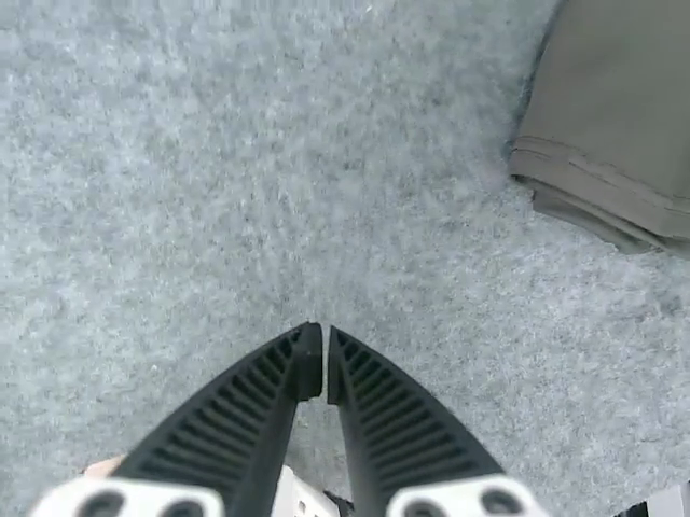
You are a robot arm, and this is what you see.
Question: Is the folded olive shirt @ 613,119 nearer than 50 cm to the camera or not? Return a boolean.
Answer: true

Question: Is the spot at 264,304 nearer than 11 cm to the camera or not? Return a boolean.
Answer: false

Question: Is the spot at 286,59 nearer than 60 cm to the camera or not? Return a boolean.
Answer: true

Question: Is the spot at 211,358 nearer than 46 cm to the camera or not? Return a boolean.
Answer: true

